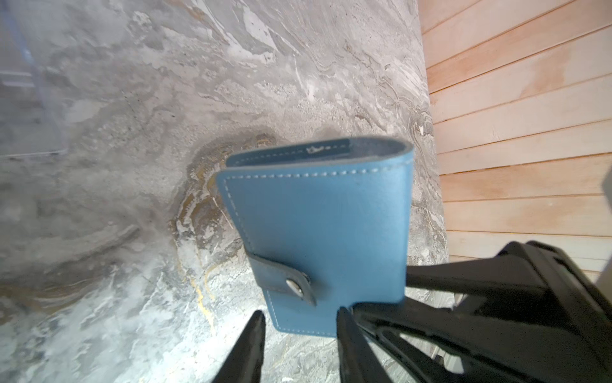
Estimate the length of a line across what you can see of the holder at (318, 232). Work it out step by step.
Real span ≈ 6.8 cm
Edges: (245, 250), (409, 228)
Span in pixels = √((409 − 245)² + (250 − 228)²) = 165 px
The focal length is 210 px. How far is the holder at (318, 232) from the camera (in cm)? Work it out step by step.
Distance from the camera = focal length × real span ÷ span in pixels = 210 × 6.8 ÷ 165 = 8.7 cm
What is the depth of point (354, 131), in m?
0.270
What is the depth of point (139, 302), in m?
0.124
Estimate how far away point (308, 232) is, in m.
0.084
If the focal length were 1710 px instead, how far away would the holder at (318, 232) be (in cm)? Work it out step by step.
Distance from the camera = focal length × real span ÷ span in pixels = 1710 × 6.8 ÷ 165 = 70.5 cm
